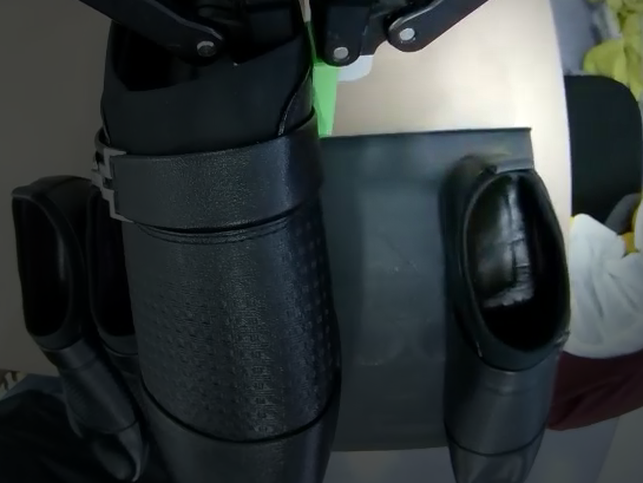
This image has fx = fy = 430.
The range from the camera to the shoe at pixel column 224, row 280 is 110mm.
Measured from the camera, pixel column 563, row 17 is 1058mm away.
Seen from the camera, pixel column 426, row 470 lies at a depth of 1485mm.
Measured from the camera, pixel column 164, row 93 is 94mm away.
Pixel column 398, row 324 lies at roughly 315mm from the camera.
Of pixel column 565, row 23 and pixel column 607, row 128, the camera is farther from pixel column 565, row 23.
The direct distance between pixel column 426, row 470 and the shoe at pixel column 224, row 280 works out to 1694mm.
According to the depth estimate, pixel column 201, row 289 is 111mm from the camera.
